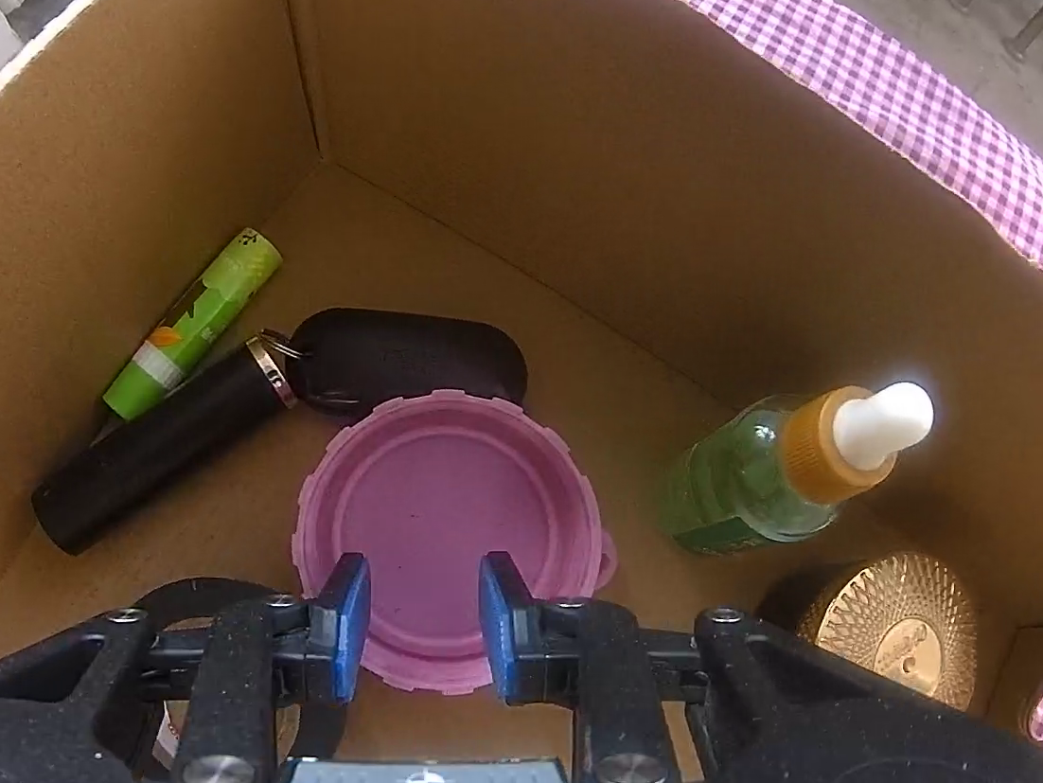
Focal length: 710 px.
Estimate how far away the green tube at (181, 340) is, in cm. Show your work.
Real size ≈ 6.4 cm
Endpoints: (116, 417), (267, 239)
Size in pixels = √((267 − 116)² + (417 − 239)²) = 233 px
Distance from the camera = focal length × real size ÷ size in pixels = 710 × 6.4 ÷ 233 = 19.5 cm
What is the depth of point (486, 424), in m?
0.17
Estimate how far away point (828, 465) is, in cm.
11.3
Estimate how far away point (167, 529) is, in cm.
18.3
